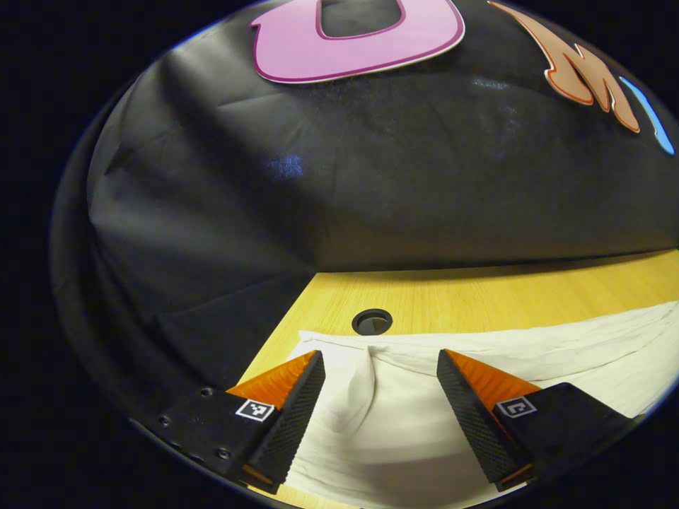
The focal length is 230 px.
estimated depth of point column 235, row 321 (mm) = 416
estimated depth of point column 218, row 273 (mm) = 388
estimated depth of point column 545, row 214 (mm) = 233
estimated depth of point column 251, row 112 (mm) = 248
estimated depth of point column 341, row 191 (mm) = 311
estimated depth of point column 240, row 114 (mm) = 251
